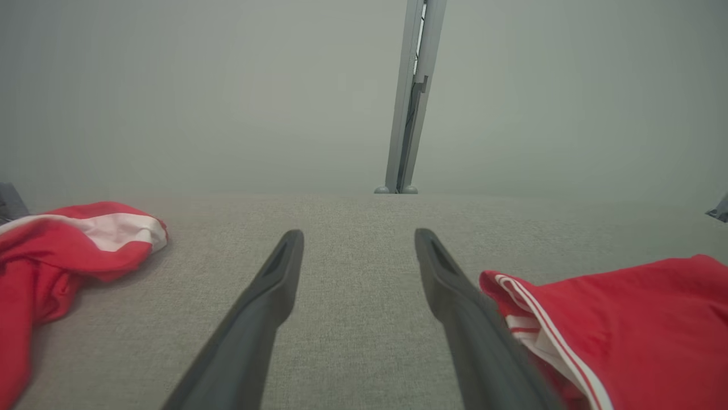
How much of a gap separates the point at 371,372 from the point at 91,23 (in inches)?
30.50

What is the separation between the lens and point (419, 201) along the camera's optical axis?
416mm

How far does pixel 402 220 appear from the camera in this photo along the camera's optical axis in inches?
14.02

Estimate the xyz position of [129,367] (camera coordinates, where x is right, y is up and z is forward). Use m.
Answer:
(-0.156, -0.102, 0.179)

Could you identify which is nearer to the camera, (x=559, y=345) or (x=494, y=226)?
(x=559, y=345)

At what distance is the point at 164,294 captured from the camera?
232 mm

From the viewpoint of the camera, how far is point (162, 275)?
0.824 feet

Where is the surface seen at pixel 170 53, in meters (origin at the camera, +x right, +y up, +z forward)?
(-0.384, 0.321, 0.543)

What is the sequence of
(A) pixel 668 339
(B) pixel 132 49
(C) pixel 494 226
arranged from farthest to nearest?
(B) pixel 132 49 → (C) pixel 494 226 → (A) pixel 668 339

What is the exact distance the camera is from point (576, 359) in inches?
6.56

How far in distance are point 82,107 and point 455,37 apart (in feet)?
2.668

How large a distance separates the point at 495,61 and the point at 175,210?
66.5 centimetres

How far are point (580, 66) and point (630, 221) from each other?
400 mm

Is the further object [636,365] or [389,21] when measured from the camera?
[389,21]

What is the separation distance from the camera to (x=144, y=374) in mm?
176

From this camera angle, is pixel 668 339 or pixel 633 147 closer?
pixel 668 339

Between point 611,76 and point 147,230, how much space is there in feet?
2.982

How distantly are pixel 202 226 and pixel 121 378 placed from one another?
0.179 metres

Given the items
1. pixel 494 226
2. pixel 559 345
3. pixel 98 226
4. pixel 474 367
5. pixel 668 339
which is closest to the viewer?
pixel 474 367

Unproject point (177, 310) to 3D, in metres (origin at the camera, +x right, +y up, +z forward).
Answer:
(-0.148, -0.076, 0.219)

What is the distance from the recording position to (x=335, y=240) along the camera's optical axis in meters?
0.307

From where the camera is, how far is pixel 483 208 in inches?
15.92

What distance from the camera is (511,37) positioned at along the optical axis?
571 millimetres
